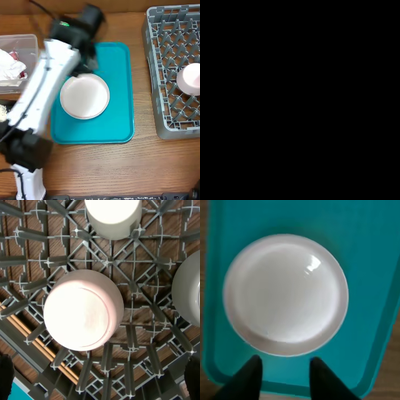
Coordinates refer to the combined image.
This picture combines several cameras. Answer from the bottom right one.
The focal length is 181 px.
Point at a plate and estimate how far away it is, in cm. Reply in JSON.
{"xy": [286, 294], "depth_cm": 28.8}
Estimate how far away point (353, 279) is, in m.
0.287
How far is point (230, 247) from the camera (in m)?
0.274
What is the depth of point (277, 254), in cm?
27.2
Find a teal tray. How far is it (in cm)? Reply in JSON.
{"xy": [386, 266], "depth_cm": 28.2}
